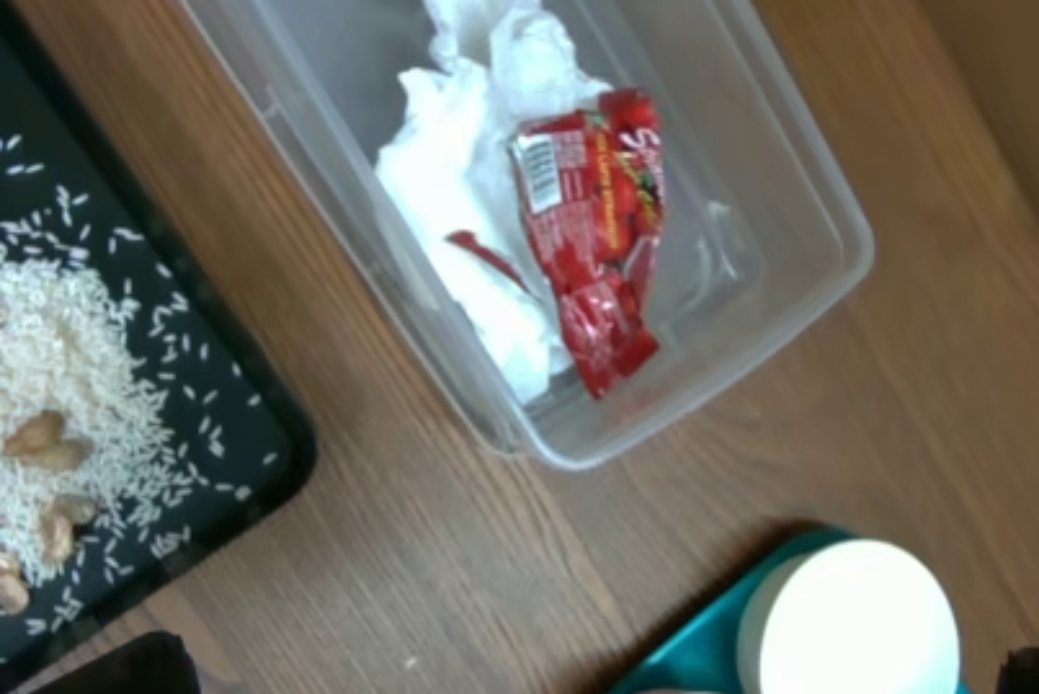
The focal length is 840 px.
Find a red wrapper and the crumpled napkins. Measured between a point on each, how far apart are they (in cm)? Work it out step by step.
Red wrapper: at (594, 225), depth: about 39.3 cm
Crumpled napkins: at (467, 127), depth: about 37.2 cm
Gap across the image: about 6.9 cm
Depth gap = 39.3 - 37.2 = 2.1 cm
Total distance = sqrt(gap across the image^2 + depth gap^2) = sqrt(6.9^2 + 2.1^2) = 7.2 cm
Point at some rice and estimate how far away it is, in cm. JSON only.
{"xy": [29, 396], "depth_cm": 33.2}
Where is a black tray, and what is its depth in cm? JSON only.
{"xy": [261, 445], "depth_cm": 37.2}
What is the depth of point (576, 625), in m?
0.418
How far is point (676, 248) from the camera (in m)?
0.452
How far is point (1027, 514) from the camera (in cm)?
52.5
